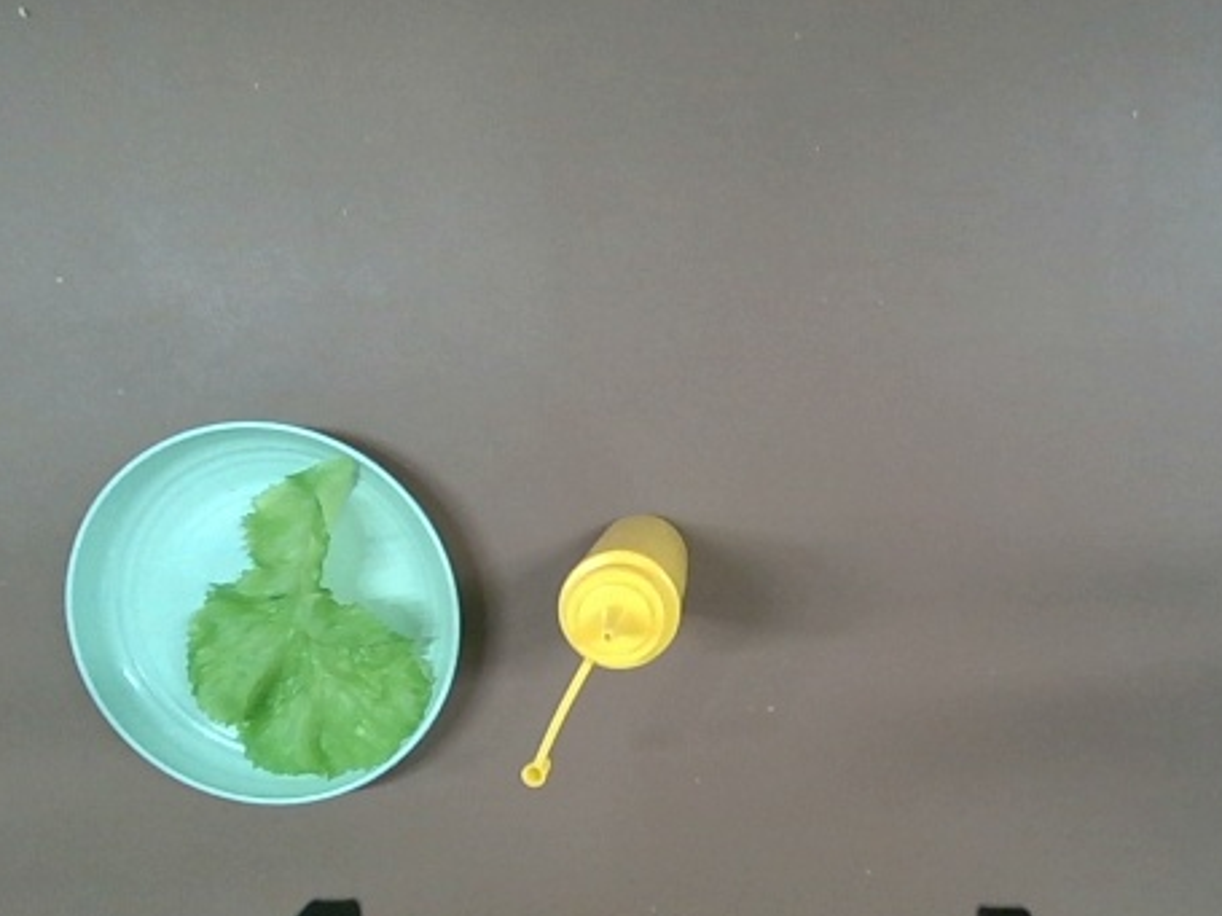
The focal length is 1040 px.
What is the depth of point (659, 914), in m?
0.580
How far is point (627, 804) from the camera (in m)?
0.569
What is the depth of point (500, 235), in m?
0.520
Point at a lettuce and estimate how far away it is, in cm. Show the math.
Location: (299, 643)
Endpoints: (247, 514), (346, 773)
Size in the image = sqrt((346 - 247)**2 + (773 - 514)**2) = 277 px
True size ~ 14.4 cm
Depth = focal length * true size / size in the image = 1040 * 14.4 / 277 = 54.1 cm
